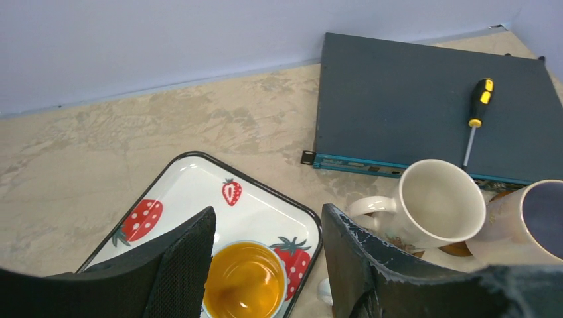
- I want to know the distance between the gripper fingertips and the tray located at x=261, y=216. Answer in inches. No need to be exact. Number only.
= 11
